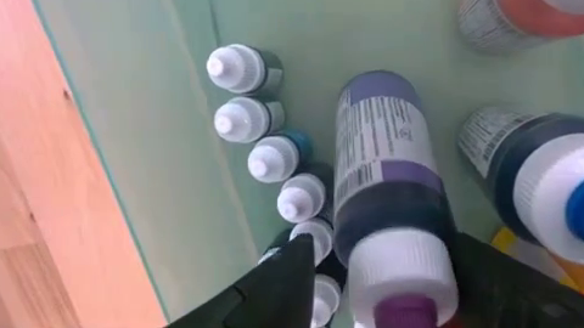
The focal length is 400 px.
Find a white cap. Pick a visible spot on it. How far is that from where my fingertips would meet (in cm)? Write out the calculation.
Where the fingertips would meet: at (381, 260), depth ≈ 10.9 cm
White cap: at (400, 260), depth ≈ 8.7 cm
Ahead = object depth - fingertip depth = 8.7 - 10.9 = -2.2 cm
Right of the fingertips ≈ 0.2 cm
Down from the fingertips ≈ -0.4 cm
Distance = √(ahead² + right² + down²) = √((-2.2)² + 0.2² + (-0.4)²) = 2.2 cm
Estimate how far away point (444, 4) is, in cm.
16.0
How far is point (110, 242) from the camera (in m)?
0.21
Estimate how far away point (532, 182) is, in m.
0.09
